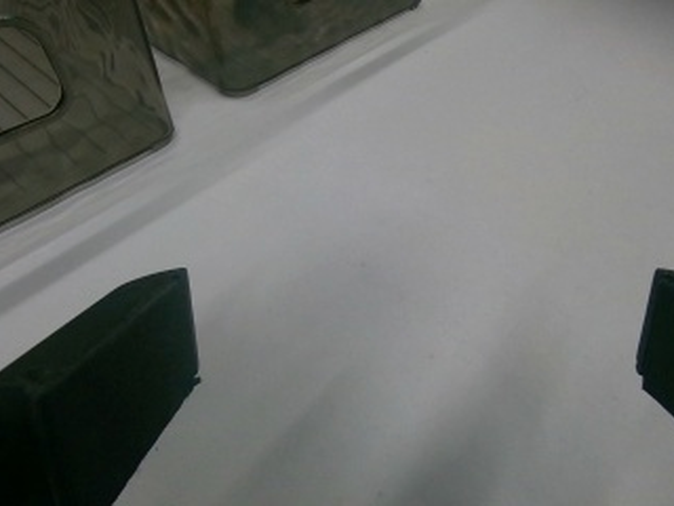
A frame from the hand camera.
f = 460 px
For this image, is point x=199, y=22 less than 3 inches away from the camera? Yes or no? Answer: No.
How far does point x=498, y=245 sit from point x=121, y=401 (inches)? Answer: 5.4 inches.
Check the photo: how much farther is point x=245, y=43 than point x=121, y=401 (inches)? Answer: 5.1 inches.
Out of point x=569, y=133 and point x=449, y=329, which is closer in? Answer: Point x=449, y=329.
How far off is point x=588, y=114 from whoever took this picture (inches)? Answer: 8.6 inches.
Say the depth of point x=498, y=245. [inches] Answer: 6.6 inches.
